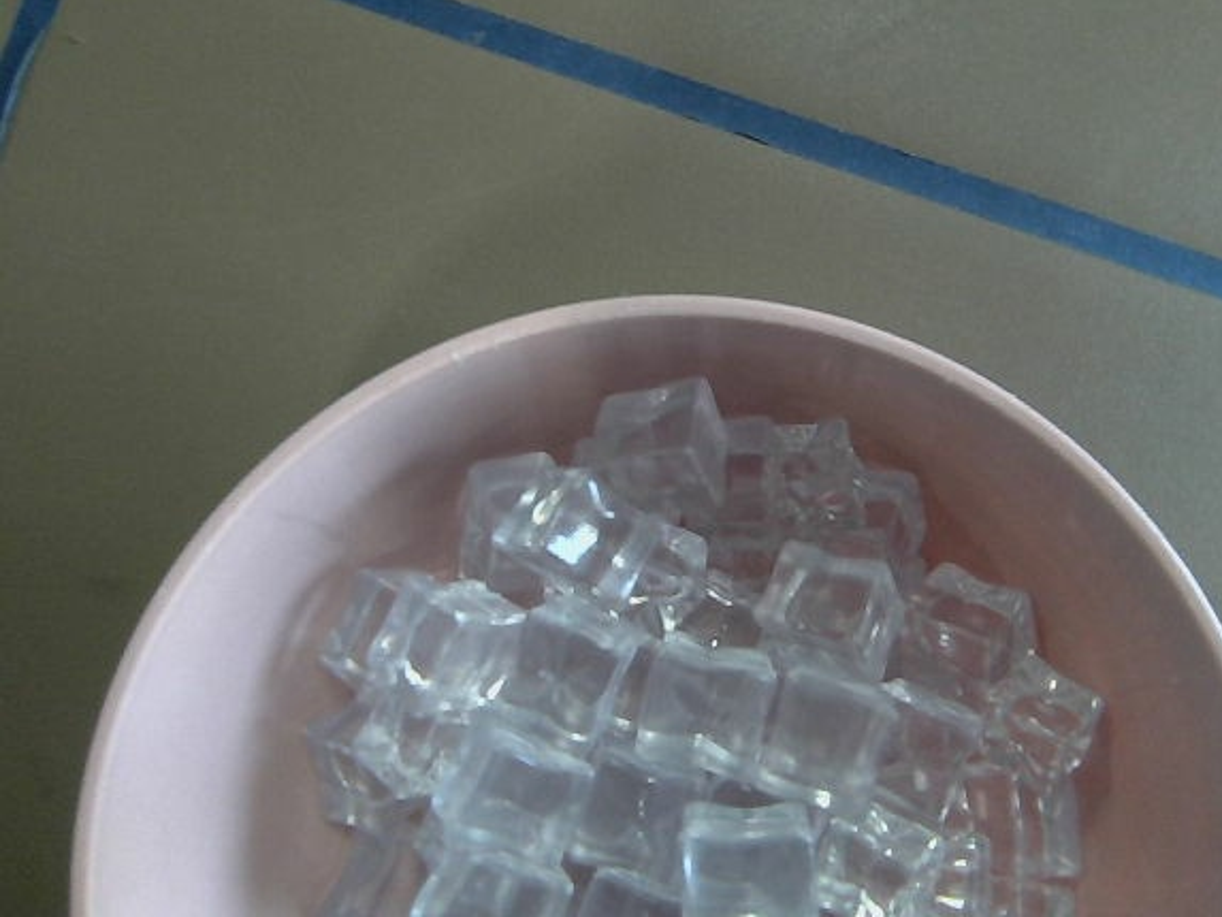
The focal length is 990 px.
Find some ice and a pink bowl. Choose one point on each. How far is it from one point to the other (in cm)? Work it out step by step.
Ice: pixel (747, 858), depth ≈ 19.2 cm
Pink bowl: pixel (197, 822), depth ≈ 18.7 cm
Gap across the image ≈ 10.5 cm
Depth gap = 19.2 - 18.7 = 0.5 cm
Distance = √(gap across the image² + depth gap²) = √(10.5² + 0.5²) = 10.5 cm
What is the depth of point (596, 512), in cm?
20.0
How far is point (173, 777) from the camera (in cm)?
17.9
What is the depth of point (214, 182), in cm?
26.1
